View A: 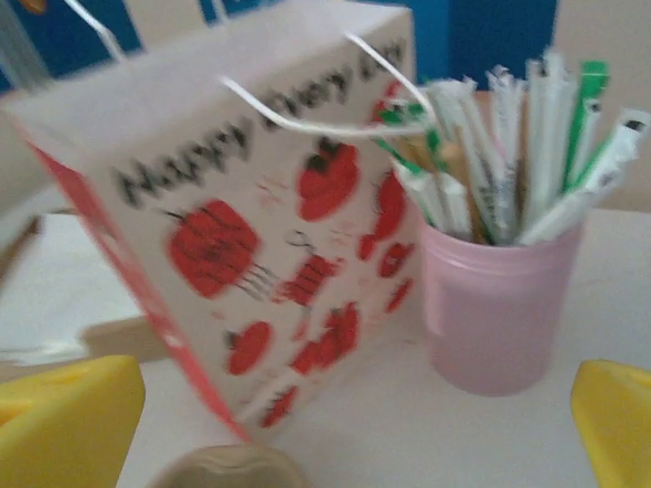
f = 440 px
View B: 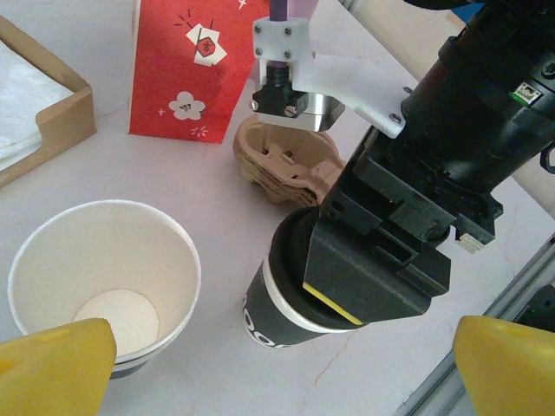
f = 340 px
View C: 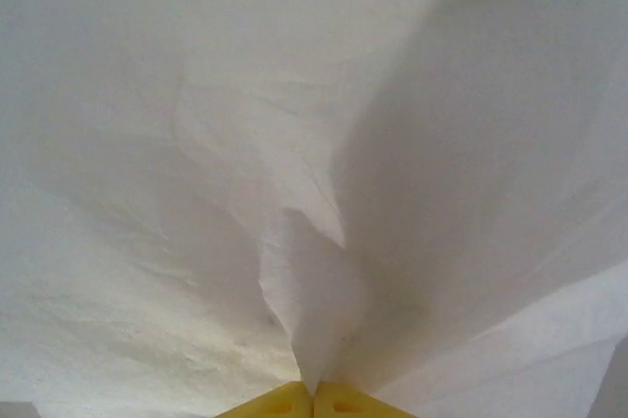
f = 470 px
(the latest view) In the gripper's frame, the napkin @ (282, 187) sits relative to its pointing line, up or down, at 1.4 cm up.
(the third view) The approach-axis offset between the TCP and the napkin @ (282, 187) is 9.0 cm.
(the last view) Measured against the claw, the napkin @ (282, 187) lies left.
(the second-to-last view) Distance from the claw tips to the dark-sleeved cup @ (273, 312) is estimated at 14.7 cm.
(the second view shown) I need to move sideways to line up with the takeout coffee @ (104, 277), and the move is 13.1 cm to the left.
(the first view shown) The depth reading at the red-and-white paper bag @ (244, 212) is 22.8 cm.
